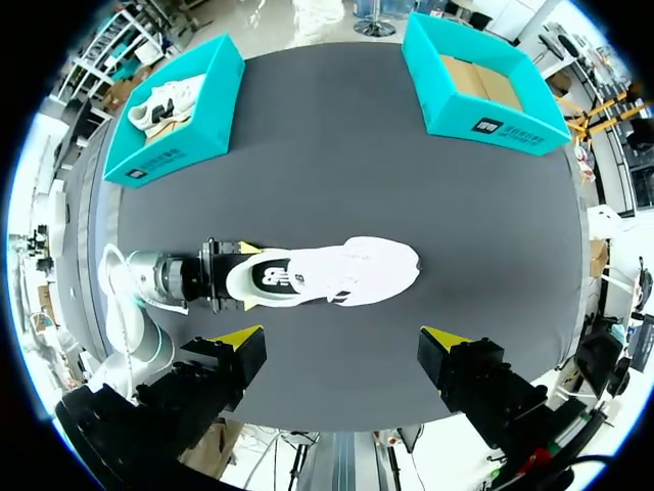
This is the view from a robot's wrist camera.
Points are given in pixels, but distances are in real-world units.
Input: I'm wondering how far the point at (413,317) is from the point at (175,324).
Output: 549 mm
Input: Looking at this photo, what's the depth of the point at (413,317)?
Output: 373 mm
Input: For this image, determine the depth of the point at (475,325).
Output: 370 mm
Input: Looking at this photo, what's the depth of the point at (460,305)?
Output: 370 mm
